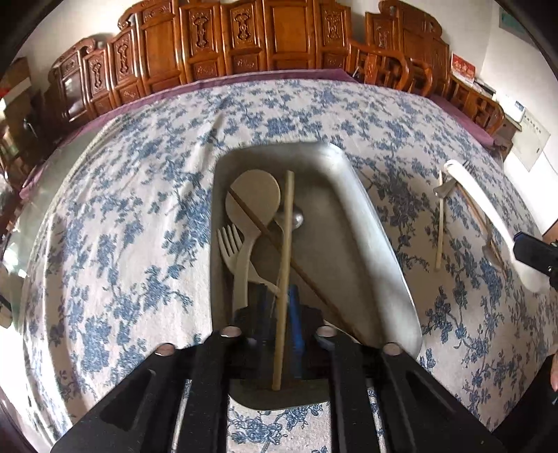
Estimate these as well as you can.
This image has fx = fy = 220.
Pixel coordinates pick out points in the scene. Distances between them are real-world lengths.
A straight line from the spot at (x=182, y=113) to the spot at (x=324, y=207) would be 37.6 centimetres long.
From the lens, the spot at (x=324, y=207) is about 21.9 centimetres away.
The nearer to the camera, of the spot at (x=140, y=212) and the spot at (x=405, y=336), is the spot at (x=405, y=336).
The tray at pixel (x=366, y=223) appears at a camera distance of 16.4 centimetres.
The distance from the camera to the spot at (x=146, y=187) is 24.7 centimetres.
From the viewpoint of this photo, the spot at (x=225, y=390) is 5.4 centimetres away.
